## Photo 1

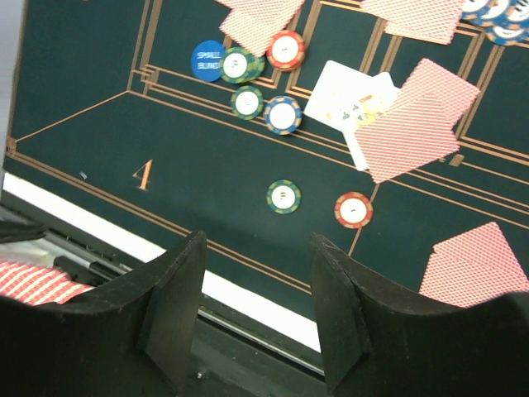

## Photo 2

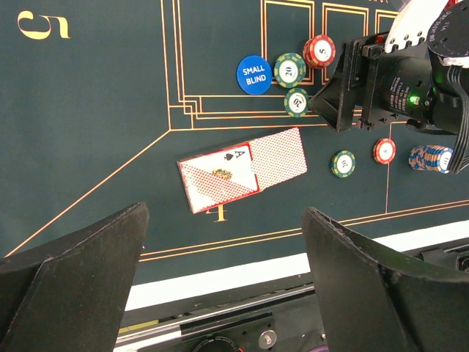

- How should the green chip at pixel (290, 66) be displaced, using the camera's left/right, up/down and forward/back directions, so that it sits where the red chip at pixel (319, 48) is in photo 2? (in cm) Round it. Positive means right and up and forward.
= (4, 3, 1)
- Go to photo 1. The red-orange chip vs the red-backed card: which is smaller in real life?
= red-orange chip
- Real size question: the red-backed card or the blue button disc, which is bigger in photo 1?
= red-backed card
